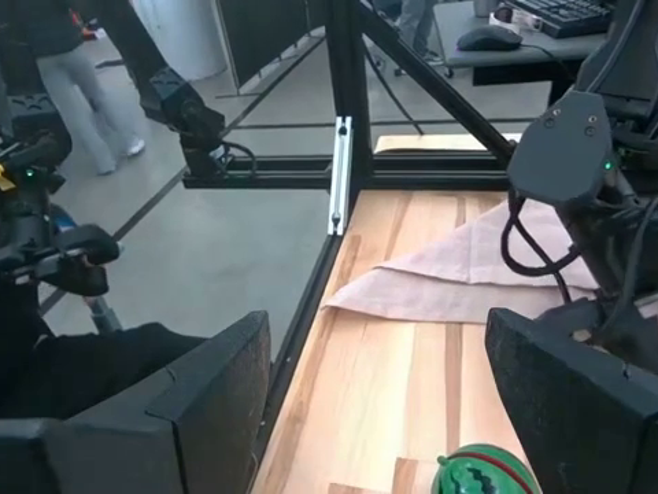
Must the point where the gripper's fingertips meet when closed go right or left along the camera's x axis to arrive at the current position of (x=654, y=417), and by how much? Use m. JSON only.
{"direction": "right", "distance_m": 0.030}

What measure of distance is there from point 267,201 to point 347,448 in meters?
2.12

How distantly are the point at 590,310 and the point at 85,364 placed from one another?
0.73 meters

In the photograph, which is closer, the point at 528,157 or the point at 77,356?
the point at 528,157

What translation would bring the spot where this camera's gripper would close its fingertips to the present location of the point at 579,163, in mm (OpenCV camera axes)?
(154, -74, 183)

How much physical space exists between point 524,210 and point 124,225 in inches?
88.78

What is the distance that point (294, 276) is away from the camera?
186.4 centimetres

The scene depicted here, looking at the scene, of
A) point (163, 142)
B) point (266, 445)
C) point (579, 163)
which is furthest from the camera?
point (163, 142)

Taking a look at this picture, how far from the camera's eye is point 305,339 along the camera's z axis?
0.42 meters

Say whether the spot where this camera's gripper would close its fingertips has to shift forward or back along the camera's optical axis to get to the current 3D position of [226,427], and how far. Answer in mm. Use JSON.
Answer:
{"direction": "back", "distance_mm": 33}

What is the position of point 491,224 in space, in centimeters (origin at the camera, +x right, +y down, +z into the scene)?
(18.7, -2.6, 50.8)

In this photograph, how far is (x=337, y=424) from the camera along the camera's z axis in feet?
1.13

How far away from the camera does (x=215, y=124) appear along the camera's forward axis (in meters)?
0.65

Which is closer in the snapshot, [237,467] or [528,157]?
[237,467]

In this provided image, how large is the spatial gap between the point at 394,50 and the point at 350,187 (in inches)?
6.87

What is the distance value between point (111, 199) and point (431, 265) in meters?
2.58

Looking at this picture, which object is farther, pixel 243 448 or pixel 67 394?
pixel 67 394

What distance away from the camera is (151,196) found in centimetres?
256.8

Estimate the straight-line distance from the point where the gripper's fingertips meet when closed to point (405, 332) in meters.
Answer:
0.31

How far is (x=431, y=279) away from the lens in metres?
0.45

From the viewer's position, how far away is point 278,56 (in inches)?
152.98

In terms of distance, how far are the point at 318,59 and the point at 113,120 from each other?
2.12 m

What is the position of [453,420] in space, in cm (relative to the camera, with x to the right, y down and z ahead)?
(9.4, 13.2, 33.4)

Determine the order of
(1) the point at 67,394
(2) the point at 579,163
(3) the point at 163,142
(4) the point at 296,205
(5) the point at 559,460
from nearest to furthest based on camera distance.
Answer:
(5) the point at 559,460, (2) the point at 579,163, (1) the point at 67,394, (4) the point at 296,205, (3) the point at 163,142

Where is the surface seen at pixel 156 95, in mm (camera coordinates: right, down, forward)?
(-232, -205, 603)

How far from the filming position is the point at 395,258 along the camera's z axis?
1.545 ft

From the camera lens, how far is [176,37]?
352.0cm
